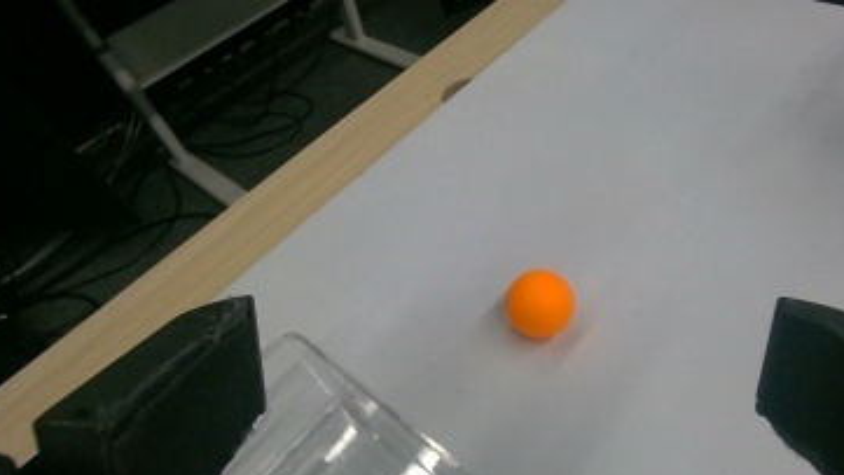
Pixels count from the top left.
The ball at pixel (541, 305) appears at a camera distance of 0.288 metres.
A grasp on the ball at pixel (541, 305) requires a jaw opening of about 0.042 metres.
